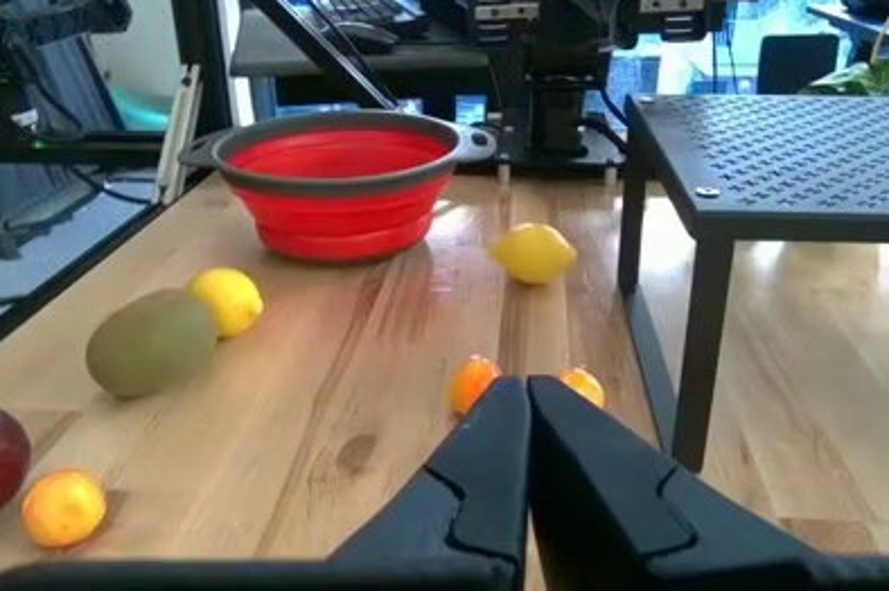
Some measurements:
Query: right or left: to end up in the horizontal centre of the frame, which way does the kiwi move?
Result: Right.
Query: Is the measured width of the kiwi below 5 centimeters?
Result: No.
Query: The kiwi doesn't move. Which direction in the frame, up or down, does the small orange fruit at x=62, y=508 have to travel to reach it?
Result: Up.
